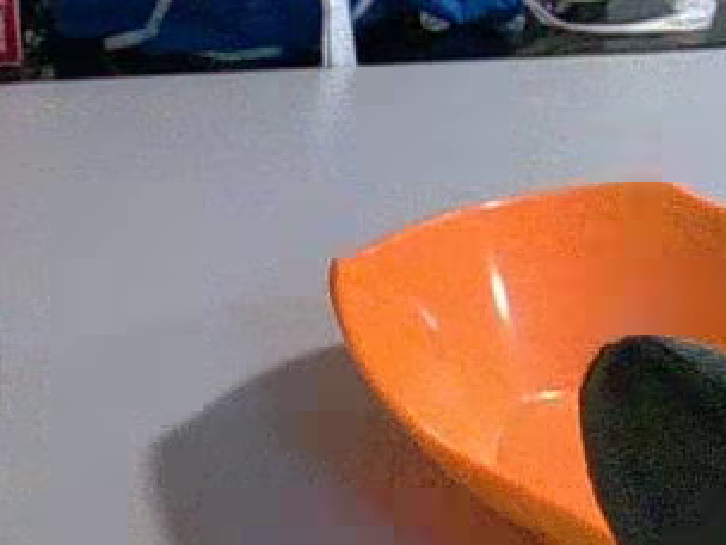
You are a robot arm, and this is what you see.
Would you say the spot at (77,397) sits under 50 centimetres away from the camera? yes
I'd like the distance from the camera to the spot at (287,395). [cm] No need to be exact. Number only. 34
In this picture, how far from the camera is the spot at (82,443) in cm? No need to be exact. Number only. 31
